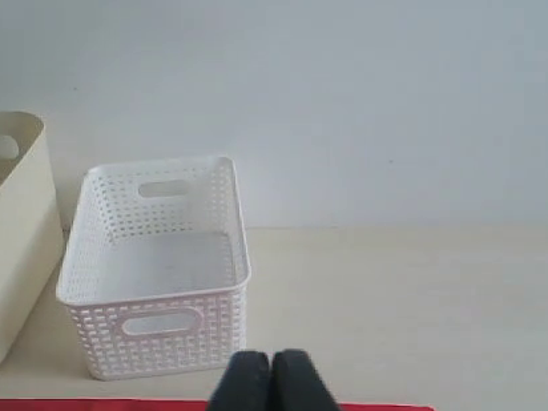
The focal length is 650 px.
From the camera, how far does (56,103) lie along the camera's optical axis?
0.638 metres

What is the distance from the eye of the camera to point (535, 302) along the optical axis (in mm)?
591

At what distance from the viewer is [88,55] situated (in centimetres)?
60.9

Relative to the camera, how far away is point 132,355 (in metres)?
0.515

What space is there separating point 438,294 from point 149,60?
13.49 inches

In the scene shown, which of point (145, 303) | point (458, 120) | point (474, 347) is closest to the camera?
point (145, 303)

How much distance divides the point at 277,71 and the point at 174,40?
97 millimetres

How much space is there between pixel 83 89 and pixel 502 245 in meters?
0.440

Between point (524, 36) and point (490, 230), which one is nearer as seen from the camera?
point (524, 36)

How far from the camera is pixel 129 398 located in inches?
20.18

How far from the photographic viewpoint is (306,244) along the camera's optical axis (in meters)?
0.675

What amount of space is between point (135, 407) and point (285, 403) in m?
0.421

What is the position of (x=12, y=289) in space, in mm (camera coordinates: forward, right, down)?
(547, -218, 70)

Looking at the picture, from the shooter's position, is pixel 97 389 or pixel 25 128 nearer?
pixel 97 389

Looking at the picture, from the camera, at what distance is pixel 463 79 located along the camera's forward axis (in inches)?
23.82

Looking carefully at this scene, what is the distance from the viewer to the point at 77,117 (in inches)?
25.42

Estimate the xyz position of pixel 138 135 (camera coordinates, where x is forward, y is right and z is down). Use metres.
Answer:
(0.653, -0.134, -0.070)

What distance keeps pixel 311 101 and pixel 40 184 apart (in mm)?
261

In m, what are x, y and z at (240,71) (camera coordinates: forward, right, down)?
(0.611, -0.032, -0.125)

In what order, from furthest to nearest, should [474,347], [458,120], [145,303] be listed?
[458,120]
[474,347]
[145,303]

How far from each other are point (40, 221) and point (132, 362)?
0.552ft

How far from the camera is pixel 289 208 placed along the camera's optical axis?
69.4 centimetres

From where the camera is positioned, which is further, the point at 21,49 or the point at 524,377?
the point at 21,49
